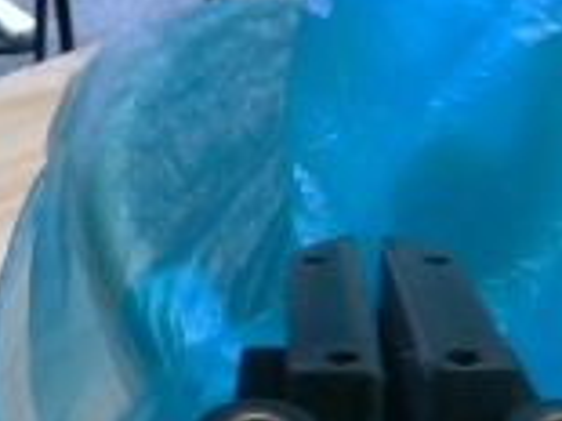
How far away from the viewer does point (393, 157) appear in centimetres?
14.7

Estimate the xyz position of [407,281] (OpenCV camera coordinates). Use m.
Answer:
(0.016, 0.009, 0.096)

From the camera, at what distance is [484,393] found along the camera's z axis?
7.5cm

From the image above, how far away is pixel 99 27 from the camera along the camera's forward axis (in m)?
1.838

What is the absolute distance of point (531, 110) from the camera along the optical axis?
15.1 cm

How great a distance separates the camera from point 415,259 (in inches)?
4.07

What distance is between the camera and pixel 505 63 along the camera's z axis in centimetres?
15.2

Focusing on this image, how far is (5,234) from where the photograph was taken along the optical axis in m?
0.430

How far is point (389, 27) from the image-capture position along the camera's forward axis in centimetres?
15.8

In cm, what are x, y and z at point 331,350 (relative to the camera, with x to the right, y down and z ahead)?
(0.5, 1.5, 8.2)

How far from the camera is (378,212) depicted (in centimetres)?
14.3
